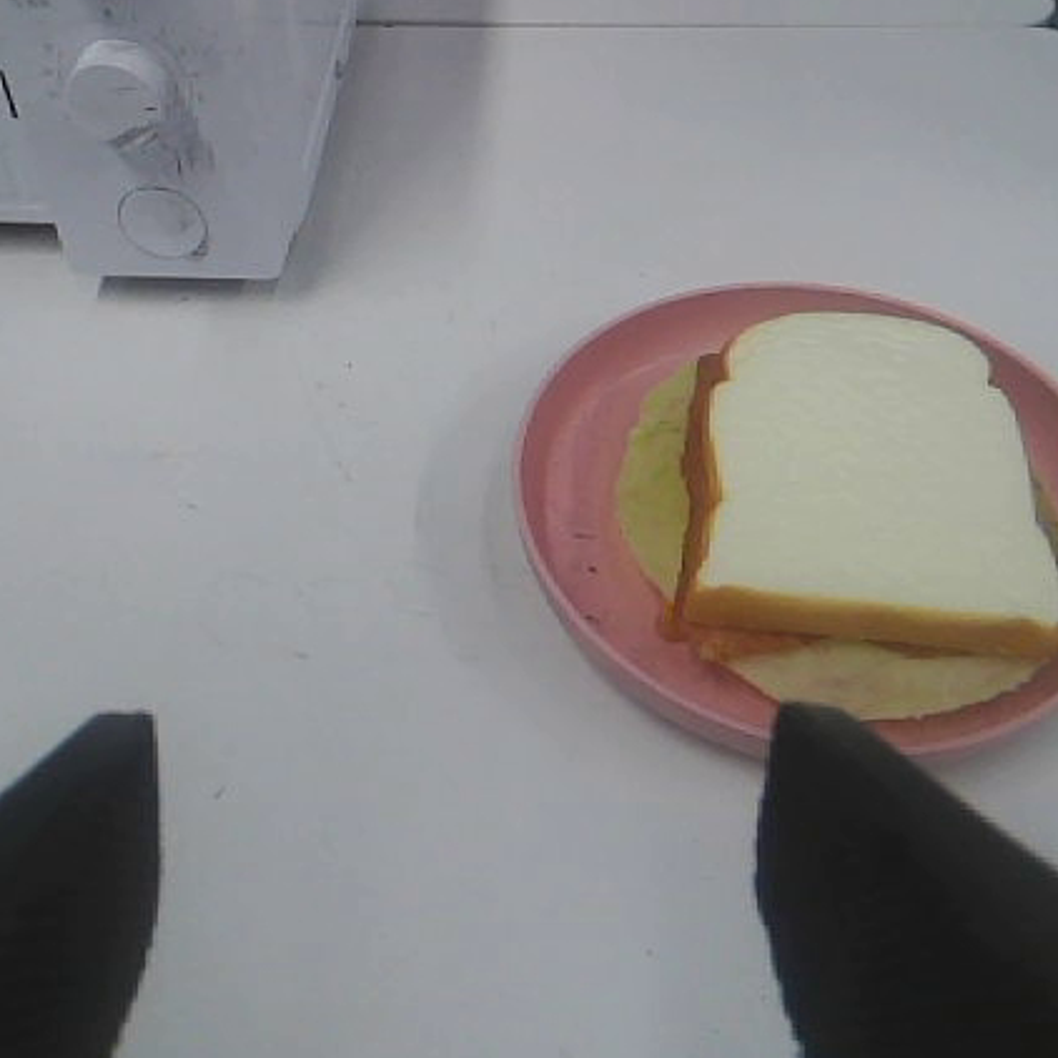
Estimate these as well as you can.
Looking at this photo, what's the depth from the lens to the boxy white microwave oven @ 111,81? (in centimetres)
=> Its depth is about 44.8 centimetres.
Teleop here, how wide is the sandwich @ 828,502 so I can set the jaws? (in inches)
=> About 4.8 inches, judging by the image.
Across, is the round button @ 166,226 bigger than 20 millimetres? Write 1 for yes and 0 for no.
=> 1
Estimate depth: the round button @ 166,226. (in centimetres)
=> Estimated at 51.5 centimetres.
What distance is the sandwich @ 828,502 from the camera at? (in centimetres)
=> 39.7 centimetres or so.
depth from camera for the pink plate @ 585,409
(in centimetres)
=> The pink plate @ 585,409 sits about 47.5 centimetres away.
